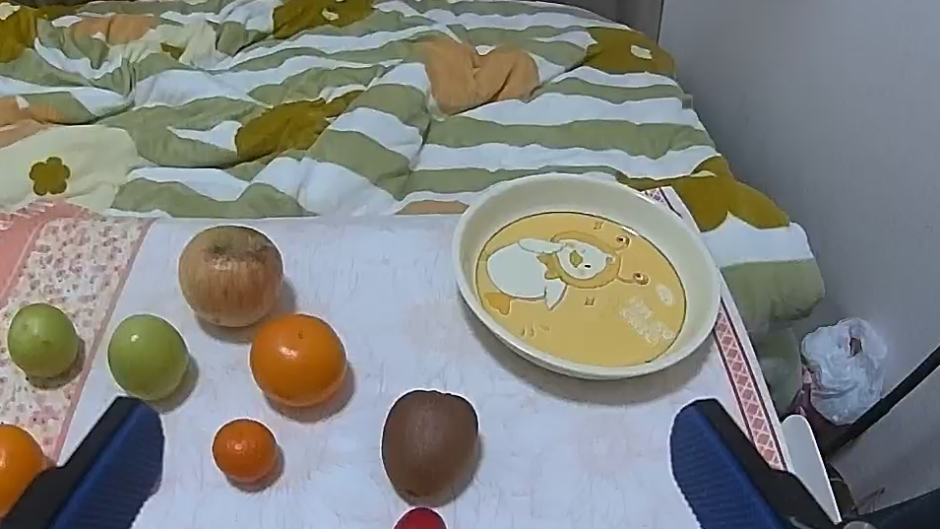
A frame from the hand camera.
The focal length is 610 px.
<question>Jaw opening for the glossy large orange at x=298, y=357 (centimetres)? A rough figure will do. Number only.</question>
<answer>6</answer>
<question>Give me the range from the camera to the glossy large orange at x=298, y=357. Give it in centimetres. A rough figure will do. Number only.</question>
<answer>35</answer>
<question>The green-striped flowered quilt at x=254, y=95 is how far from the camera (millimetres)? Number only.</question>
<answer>1015</answer>
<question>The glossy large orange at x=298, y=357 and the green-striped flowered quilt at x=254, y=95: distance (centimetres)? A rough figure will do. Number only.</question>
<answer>77</answer>
